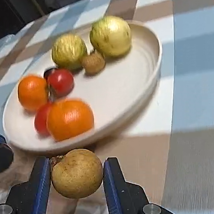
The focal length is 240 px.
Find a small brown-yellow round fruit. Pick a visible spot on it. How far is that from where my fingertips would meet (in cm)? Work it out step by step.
Where the fingertips would meet: at (77, 173), depth ≈ 12.9 cm
Small brown-yellow round fruit: at (77, 173), depth ≈ 12.0 cm
Ahead = object depth − fingertip depth = 12.0 − 12.9 = -0.9 cm
Right of the fingertips ≈ 0.0 cm
Down from the fingertips ≈ -0.2 cm
Straight-line distance = √(ahead² + right² + down²) = √((-0.9)² + 0.0² + (-0.2)²) = 0.9 cm
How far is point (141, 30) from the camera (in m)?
0.260
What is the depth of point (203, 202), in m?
0.126
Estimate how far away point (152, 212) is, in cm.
7.8
